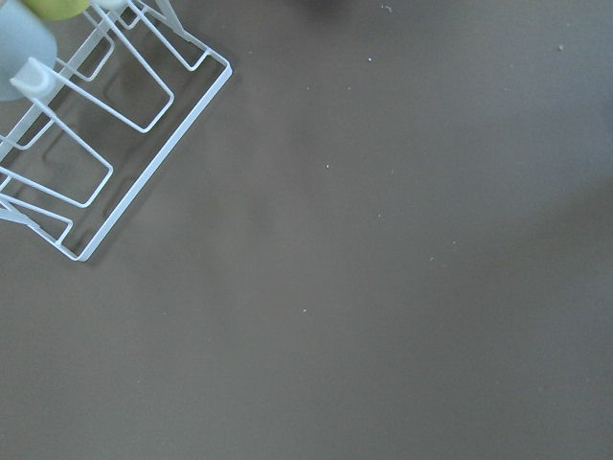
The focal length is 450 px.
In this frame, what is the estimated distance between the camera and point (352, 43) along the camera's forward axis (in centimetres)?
43.9

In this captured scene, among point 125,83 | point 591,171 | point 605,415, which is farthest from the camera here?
point 125,83

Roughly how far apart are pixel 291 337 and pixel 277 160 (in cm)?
16.6

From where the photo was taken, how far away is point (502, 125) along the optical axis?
16.64 inches

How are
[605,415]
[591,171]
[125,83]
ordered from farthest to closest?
[125,83]
[591,171]
[605,415]

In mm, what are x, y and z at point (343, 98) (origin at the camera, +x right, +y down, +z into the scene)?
(35, -130, 432)

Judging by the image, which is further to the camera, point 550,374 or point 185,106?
point 185,106

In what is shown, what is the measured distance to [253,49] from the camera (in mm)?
442

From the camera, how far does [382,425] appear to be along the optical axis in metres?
0.390

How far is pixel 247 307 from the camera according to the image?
0.408 meters

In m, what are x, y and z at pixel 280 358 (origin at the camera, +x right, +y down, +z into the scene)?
(-0.024, 0.114, 0.401)

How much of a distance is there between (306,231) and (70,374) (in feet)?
0.827

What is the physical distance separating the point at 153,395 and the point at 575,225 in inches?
16.24

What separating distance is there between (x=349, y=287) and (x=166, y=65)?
282 mm

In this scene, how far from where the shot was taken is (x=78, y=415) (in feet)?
1.312

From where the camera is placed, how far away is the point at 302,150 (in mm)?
426

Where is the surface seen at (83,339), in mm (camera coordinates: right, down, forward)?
(-205, 98, 409)

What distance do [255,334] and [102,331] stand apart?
0.141 meters

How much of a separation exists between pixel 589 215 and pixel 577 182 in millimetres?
32

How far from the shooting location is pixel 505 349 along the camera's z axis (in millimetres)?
395

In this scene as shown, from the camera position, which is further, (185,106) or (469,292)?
(185,106)

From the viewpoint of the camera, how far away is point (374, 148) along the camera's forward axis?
0.424 m

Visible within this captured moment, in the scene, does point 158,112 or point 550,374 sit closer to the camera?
point 550,374
